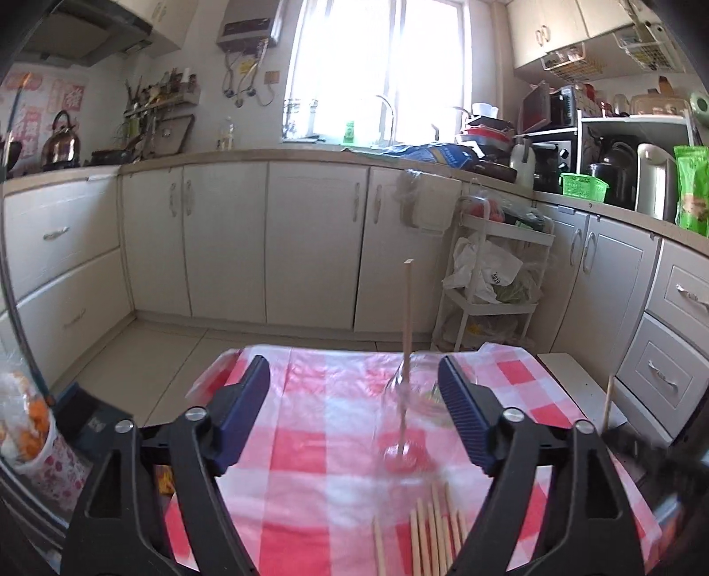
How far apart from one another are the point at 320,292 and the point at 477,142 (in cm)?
106.4

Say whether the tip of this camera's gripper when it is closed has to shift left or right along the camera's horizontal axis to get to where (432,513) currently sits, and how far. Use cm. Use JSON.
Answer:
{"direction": "right", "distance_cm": 7.2}

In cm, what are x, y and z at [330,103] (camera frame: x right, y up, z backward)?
(-12.7, 108.4, -133.8)

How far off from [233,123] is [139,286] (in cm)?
101.5

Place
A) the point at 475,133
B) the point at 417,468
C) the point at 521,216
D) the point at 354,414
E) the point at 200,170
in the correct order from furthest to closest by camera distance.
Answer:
1. the point at 475,133
2. the point at 200,170
3. the point at 521,216
4. the point at 354,414
5. the point at 417,468

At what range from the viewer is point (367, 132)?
1.402 metres

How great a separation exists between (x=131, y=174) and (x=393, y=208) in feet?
3.763

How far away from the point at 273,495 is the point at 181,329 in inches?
46.27

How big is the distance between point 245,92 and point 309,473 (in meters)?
1.714

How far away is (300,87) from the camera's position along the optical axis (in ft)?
4.210

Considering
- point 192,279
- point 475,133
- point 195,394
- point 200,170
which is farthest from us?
point 475,133

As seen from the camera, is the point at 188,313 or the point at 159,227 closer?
the point at 159,227

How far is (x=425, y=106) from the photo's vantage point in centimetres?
136.4

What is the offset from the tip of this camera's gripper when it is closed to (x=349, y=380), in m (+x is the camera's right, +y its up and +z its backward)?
(-0.003, -0.089, -0.222)

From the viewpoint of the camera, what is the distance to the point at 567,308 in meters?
0.786

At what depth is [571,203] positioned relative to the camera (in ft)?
2.445

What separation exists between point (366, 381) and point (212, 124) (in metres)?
1.612

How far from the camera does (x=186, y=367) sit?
88.8 cm

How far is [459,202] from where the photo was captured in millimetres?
900

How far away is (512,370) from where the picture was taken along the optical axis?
380 millimetres

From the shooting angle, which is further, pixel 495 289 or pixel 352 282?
pixel 352 282

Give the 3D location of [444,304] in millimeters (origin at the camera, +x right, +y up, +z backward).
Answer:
(370, -64, -1056)

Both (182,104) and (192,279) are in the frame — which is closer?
(192,279)

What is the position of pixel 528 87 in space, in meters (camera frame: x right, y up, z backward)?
(1.168, 1.329, -1.145)

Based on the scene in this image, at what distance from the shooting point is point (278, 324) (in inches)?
44.71

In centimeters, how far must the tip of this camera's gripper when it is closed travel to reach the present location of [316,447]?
17.6

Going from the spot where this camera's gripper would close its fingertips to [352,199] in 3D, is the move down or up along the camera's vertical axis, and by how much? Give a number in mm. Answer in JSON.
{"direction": "up", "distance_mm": 357}
